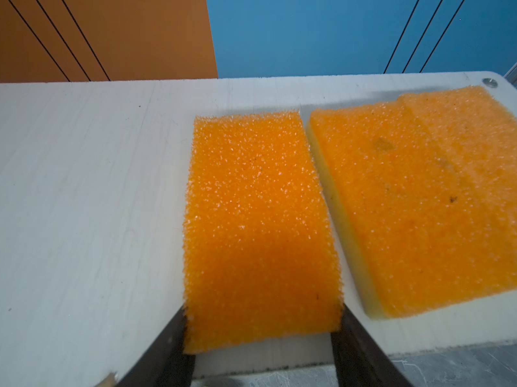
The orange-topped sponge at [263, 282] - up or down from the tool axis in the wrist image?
up
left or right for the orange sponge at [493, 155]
right
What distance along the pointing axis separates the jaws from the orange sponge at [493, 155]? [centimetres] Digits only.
5.9
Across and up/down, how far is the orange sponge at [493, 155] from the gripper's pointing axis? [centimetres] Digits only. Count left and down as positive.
(-13.4, -4.6)
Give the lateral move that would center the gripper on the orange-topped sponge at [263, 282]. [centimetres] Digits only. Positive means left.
0.1
